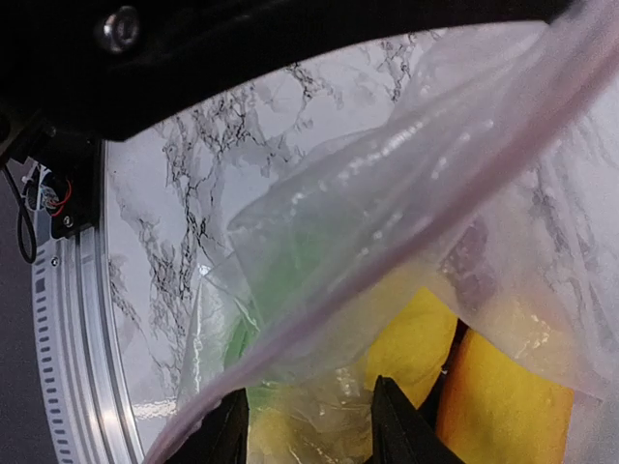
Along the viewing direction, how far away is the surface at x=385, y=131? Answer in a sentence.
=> The depth of the surface at x=385, y=131 is 0.273m.
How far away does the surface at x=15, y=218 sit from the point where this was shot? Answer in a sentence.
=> The z-distance from the camera to the surface at x=15, y=218 is 0.324m.
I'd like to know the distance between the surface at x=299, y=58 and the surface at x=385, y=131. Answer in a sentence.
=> Going straight from the surface at x=299, y=58 to the surface at x=385, y=131 covers 0.250m.
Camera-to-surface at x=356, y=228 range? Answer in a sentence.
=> Relative to the camera, the surface at x=356, y=228 sits at a depth of 0.234m.
